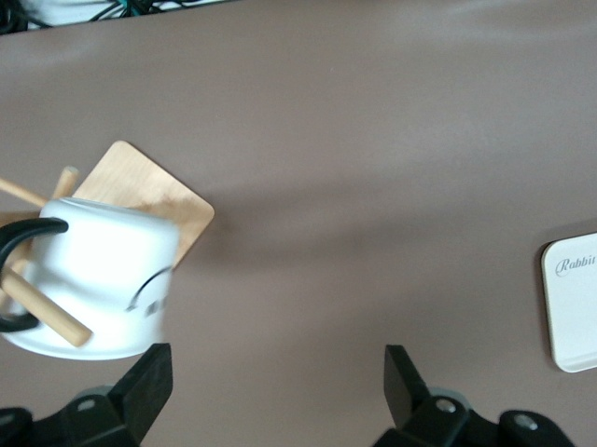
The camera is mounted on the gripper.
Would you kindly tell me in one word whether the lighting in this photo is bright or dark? Bright
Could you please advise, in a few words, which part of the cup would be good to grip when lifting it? Its black handle
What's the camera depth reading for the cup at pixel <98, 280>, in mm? 218
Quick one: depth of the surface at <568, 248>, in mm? 581
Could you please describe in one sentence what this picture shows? A white cup with a black handle sits by a wooden rack with pegs on a brownish-grey surface, with a white rounded object at the right, black gripper fingers at the bottom and some cables at the top left.
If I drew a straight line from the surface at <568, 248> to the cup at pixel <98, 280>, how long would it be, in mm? 664
